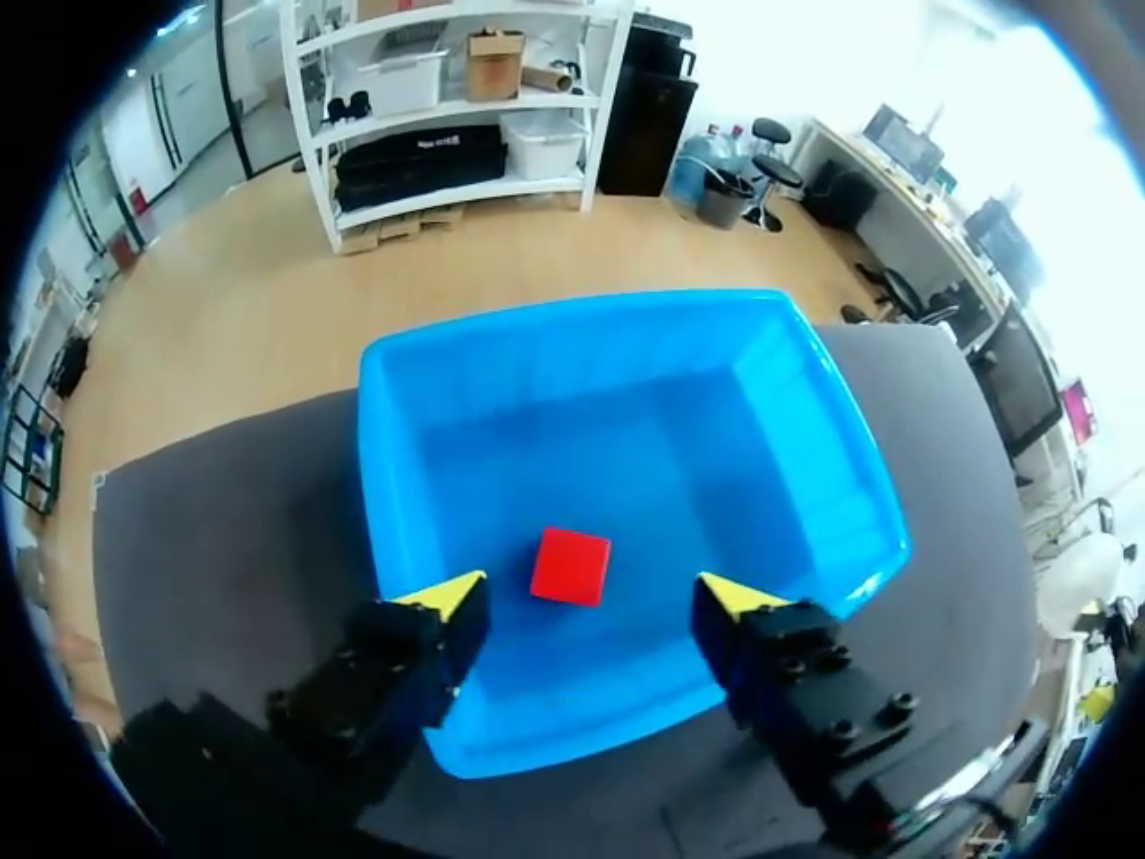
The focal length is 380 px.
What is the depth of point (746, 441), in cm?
22.3
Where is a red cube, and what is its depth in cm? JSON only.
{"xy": [569, 568], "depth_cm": 14.7}
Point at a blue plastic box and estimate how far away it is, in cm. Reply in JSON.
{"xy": [686, 428], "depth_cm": 21.9}
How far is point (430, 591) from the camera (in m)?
0.089
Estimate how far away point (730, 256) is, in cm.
148.3
